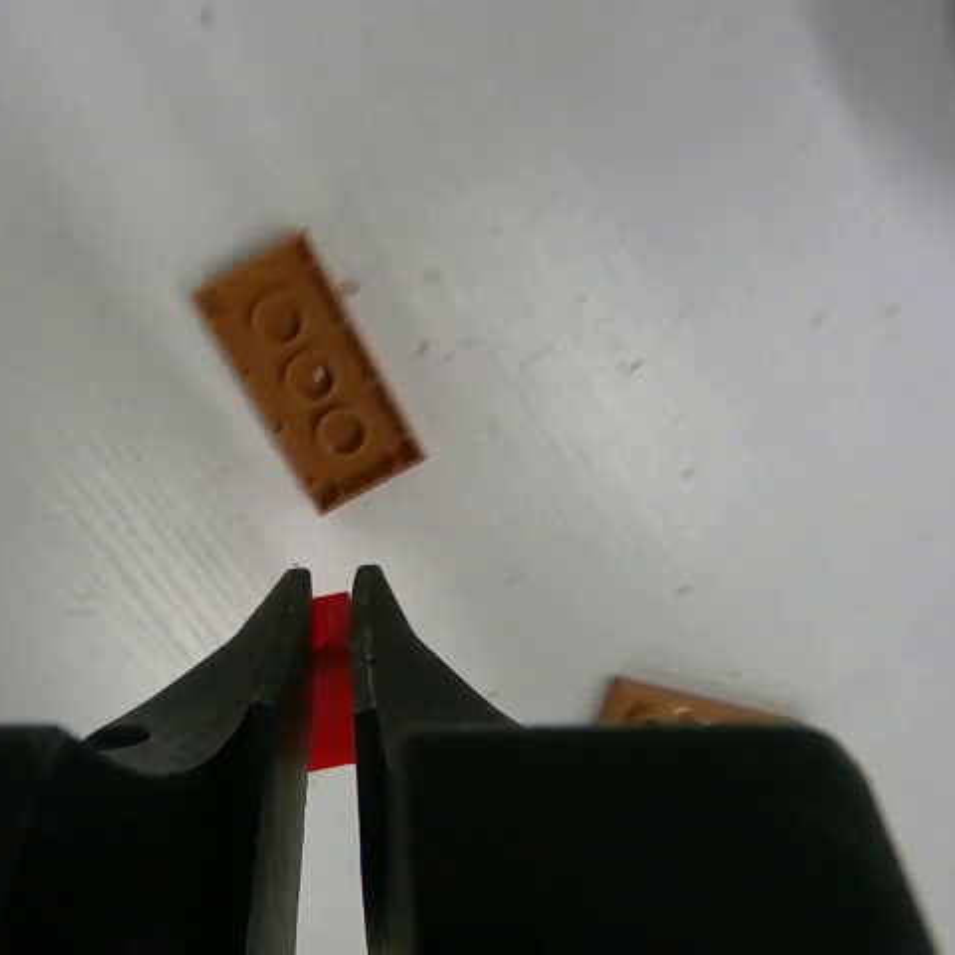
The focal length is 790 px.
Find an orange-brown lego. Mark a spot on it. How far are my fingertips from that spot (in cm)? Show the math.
Where the fingertips would meet: at (336, 584), depth ≈ 14.9 cm
Orange-brown lego: at (291, 343), depth ≈ 19.1 cm
Ahead = object depth − fingertip depth = 19.1 − 14.9 = 4.2 cm
Right of the fingertips ≈ -1.2 cm
Down from the fingertips ≈ -5.3 cm
Straight-line distance = √(ahead² + right² + down²) = √(4.2² + (-1.2)² + (-5.3)²) = 6.9 cm
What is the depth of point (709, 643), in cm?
23.2
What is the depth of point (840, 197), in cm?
20.1
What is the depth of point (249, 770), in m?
0.069
